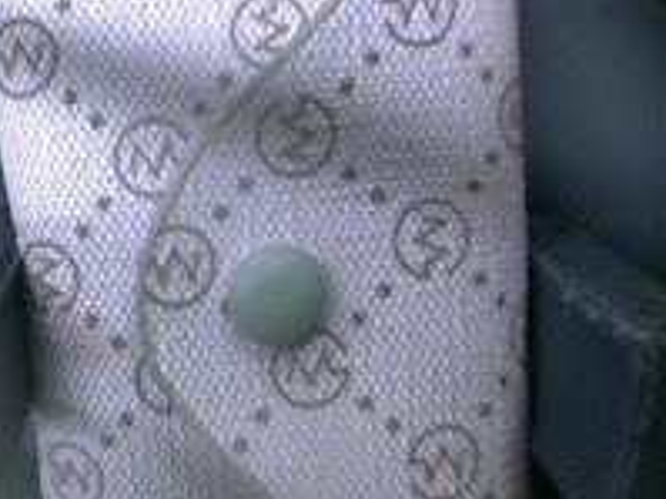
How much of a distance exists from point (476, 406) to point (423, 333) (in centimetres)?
1.1

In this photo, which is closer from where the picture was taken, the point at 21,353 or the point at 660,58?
the point at 21,353

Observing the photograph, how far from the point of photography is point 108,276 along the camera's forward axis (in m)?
0.076

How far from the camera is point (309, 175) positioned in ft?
0.250

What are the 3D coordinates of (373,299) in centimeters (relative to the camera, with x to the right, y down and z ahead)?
(0.4, 0.5, 8.0)

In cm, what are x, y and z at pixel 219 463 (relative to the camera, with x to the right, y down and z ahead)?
(-1.3, 2.4, 8.2)

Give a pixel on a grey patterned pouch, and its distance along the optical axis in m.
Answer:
(259, 279), 0.076 m

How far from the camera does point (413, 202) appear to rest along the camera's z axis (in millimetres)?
79

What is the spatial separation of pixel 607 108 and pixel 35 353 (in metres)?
0.088

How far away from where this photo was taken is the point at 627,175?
0.115m

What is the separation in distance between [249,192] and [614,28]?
0.068 metres

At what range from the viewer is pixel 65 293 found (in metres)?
0.077

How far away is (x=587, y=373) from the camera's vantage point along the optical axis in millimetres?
81

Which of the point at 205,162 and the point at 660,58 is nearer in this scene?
the point at 205,162

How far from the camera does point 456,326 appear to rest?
8.3 cm

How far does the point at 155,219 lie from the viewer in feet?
0.246

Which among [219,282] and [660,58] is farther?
[660,58]

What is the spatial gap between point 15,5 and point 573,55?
0.082 meters
